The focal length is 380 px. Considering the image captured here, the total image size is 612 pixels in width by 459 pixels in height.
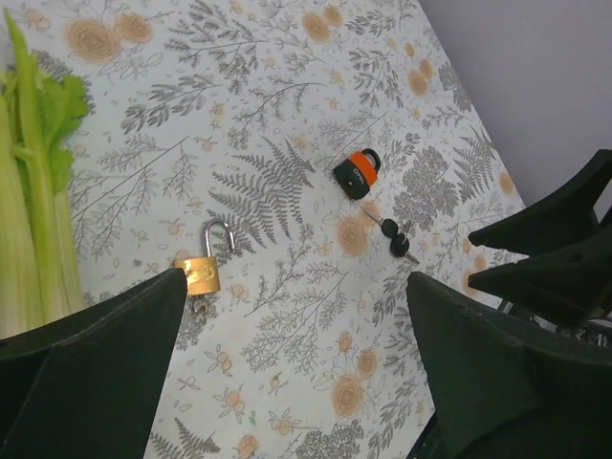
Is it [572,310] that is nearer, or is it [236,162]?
[572,310]

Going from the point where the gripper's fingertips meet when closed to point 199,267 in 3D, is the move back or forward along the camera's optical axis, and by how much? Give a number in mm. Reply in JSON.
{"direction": "forward", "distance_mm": 172}

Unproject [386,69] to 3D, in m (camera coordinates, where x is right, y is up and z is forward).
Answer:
(0.123, 0.229, 0.522)

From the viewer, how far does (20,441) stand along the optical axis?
0.066 metres

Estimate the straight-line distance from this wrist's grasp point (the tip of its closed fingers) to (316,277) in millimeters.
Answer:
249

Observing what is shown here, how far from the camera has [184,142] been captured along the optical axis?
0.346 meters

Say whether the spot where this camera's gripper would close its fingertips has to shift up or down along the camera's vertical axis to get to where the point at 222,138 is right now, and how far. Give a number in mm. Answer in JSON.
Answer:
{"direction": "up", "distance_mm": 111}

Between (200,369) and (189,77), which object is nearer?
(200,369)

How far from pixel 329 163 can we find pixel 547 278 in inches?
9.70

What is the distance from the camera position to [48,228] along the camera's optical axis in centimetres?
25.1

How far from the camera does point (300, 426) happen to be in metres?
0.355

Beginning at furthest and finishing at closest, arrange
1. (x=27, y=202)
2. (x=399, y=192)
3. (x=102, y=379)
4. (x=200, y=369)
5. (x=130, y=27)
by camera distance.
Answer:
(x=399, y=192), (x=130, y=27), (x=200, y=369), (x=27, y=202), (x=102, y=379)

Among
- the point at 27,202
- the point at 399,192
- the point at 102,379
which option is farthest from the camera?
the point at 399,192

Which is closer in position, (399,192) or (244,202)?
(244,202)

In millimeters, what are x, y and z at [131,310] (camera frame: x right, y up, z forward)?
(-46, -21, 103)

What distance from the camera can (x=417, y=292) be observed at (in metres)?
0.135

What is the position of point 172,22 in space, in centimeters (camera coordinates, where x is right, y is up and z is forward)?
(-12.3, 20.5, 36.2)

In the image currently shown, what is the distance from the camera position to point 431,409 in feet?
1.470

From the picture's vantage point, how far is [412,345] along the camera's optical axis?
45.1cm

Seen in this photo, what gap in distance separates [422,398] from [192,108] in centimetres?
41.0

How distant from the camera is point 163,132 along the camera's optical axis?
337 mm

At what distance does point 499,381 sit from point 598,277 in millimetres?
231

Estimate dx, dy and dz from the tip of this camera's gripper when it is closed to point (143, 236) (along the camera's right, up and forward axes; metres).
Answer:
(-0.128, 0.015, 0.163)

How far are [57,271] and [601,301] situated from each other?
37.2cm

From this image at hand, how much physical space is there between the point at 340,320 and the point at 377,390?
0.090 metres

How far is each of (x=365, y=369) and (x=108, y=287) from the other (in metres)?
0.272

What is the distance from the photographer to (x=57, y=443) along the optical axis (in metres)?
0.075
